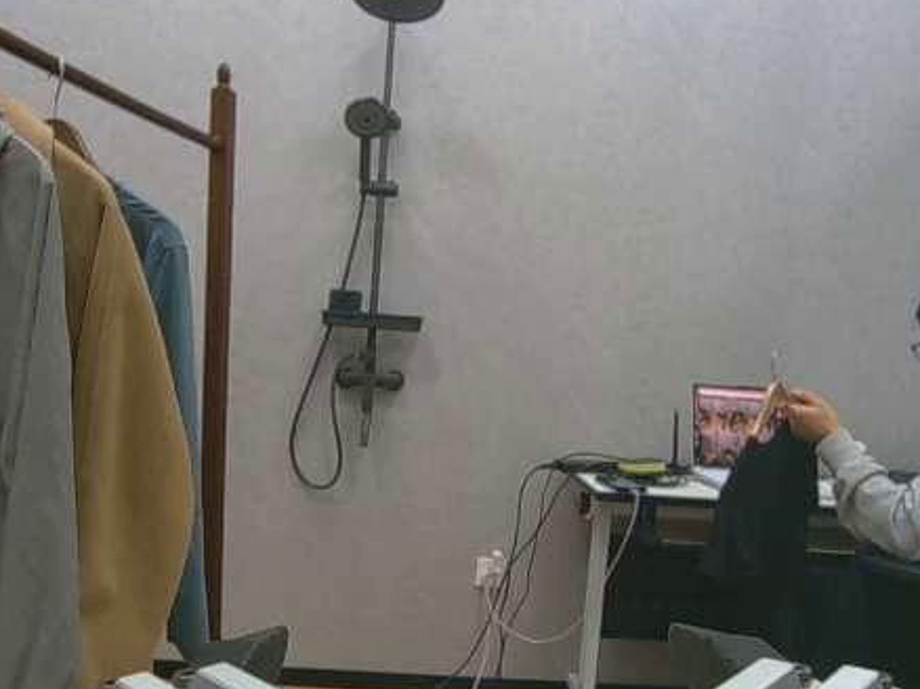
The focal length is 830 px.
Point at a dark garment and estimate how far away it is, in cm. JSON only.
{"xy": [759, 545], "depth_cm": 159.5}
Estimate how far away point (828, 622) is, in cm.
158.6
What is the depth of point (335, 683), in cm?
248.3
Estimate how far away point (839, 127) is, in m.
2.336
